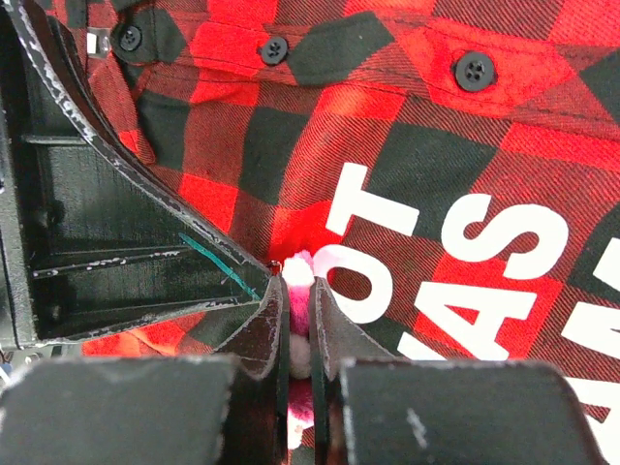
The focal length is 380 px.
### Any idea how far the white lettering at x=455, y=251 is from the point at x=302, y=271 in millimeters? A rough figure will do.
56mm.

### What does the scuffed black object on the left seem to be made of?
It looks like hard plastic.

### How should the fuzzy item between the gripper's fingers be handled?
Hold it with a light grip so its soft surface isn't crushed or pulled apart.

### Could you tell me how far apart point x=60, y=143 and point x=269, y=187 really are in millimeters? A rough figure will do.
79mm.

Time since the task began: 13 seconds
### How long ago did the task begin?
The task began 13 seconds ago.

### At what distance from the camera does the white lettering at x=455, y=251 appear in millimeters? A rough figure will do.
137mm.

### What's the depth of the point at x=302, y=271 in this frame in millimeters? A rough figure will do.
138mm.

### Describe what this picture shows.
A gripper holds a fuzzy pink and white item over checked fabric with printed letters and buttons, next to a scuffed black object on the left.

